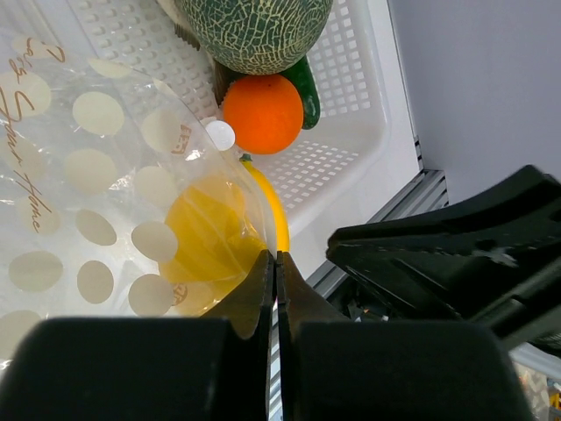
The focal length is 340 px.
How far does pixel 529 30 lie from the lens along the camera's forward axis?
0.478m

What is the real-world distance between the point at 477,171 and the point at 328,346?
720 millimetres

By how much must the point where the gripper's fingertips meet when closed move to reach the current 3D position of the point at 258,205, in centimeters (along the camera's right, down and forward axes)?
(-0.9, -2.3, 0.2)

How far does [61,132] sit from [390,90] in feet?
1.700

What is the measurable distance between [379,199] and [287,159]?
243 mm

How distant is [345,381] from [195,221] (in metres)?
0.130

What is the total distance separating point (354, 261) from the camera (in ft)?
0.645

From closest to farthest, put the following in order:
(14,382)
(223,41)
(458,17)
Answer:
(14,382) → (223,41) → (458,17)

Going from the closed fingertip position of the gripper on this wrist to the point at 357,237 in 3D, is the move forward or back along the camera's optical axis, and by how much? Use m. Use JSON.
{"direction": "forward", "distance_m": 0.056}

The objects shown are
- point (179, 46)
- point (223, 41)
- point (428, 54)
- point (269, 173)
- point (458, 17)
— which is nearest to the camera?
point (223, 41)

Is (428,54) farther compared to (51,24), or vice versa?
(428,54)

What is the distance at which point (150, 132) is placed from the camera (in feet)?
0.510

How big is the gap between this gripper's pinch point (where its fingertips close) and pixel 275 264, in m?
0.025

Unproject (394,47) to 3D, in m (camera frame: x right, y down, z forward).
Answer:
(0.182, -0.268, 0.548)

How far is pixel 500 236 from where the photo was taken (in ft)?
0.549

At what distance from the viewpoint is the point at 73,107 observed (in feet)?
0.490

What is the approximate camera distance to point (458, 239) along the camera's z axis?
178 millimetres

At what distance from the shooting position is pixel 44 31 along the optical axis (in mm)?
250

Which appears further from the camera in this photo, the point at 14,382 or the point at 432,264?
the point at 432,264

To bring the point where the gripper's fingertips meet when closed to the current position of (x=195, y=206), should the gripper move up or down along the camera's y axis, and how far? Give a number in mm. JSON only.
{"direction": "up", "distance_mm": 22}

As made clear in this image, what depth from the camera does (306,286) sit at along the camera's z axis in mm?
100

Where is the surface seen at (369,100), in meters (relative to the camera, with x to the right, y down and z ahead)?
(0.094, -0.121, 0.364)

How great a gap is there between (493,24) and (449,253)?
0.498 meters

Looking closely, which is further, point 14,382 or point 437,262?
point 437,262

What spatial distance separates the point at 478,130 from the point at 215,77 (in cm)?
49.3

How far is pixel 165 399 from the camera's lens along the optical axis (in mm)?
28

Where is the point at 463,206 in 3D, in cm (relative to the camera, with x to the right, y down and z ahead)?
(10.5, -0.4, 19.7)
